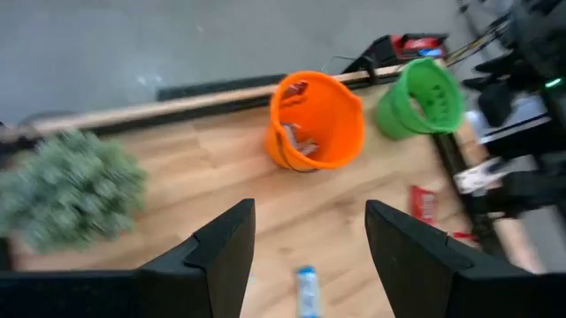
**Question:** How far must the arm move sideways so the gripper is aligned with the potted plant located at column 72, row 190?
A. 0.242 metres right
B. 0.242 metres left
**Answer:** B. 0.242 metres left

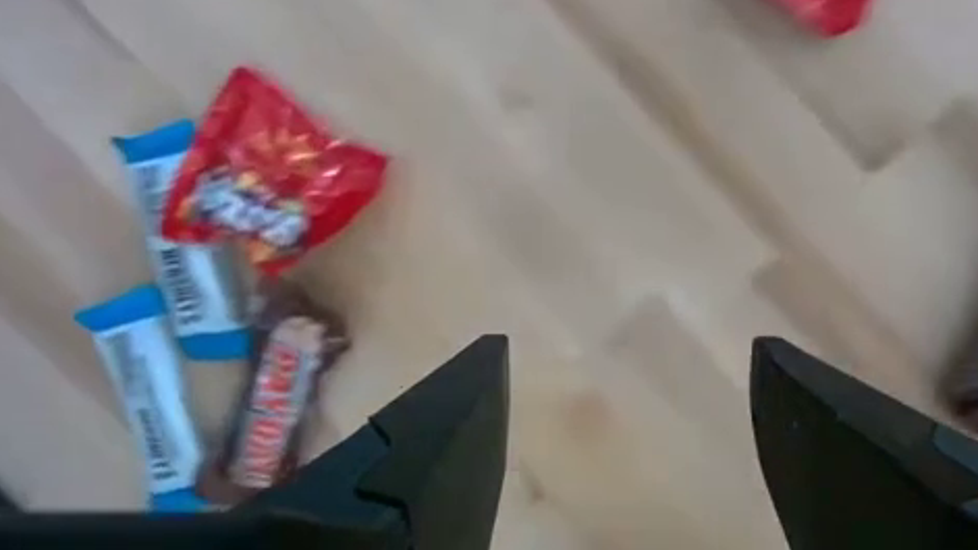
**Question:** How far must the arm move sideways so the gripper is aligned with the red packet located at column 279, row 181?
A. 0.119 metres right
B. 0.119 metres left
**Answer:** B. 0.119 metres left

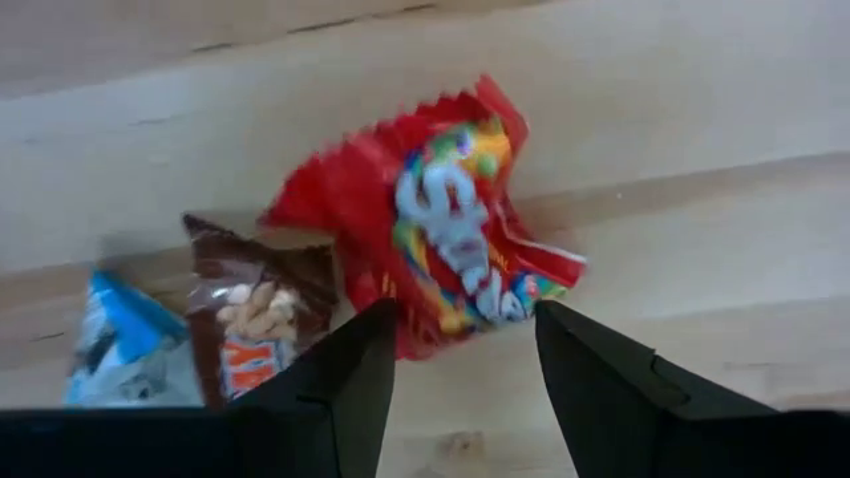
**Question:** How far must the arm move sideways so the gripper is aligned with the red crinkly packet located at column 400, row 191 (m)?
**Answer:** 0.016 metres left

